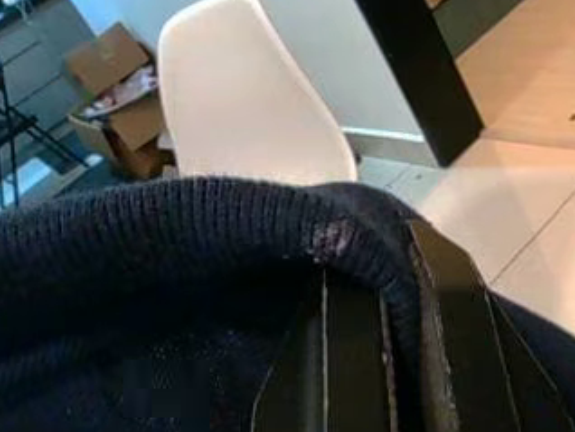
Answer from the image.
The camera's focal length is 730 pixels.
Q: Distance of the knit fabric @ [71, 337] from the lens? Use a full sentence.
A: Along the camera's viewing axis, the knit fabric @ [71, 337] is 10 cm out.
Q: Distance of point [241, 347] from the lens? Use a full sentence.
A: Along the camera's viewing axis, point [241, 347] is 10 cm out.
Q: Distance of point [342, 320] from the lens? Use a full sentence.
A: Along the camera's viewing axis, point [342, 320] is 8 cm out.
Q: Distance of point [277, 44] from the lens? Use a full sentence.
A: Along the camera's viewing axis, point [277, 44] is 114 cm out.
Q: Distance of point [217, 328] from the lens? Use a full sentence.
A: Along the camera's viewing axis, point [217, 328] is 10 cm out.
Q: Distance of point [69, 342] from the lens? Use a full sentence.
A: Along the camera's viewing axis, point [69, 342] is 10 cm out.
